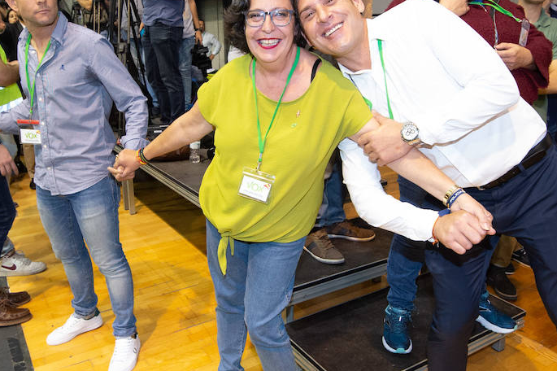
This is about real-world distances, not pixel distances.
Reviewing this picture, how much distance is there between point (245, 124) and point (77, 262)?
4.47ft

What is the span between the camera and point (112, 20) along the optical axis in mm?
4190

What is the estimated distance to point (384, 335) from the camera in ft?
6.93

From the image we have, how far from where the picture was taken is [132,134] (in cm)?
192

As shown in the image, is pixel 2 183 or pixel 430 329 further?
pixel 2 183

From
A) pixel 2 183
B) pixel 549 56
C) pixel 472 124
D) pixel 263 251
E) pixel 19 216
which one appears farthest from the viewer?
pixel 19 216

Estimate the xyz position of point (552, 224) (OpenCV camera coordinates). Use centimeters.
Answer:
(80, 11, 141)

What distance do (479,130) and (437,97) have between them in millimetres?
160

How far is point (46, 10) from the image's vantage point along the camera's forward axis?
1.91 m

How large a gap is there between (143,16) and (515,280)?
3303mm

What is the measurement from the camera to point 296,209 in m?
1.52

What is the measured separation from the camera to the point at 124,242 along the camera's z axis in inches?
145

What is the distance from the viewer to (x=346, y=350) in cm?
209

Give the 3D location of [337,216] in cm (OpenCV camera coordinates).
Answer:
(35, 18, 285)

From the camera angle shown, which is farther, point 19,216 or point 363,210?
point 19,216

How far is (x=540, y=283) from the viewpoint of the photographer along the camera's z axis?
4.82 ft

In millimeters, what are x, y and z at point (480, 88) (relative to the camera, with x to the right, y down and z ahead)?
(523, -252, 1240)

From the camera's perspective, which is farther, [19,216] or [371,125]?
[19,216]

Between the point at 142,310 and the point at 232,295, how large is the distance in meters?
1.24

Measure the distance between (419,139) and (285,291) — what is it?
0.66 m

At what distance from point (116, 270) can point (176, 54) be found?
231 cm

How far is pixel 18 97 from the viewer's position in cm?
257

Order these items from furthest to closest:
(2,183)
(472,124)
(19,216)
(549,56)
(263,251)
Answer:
(19,216)
(2,183)
(549,56)
(263,251)
(472,124)
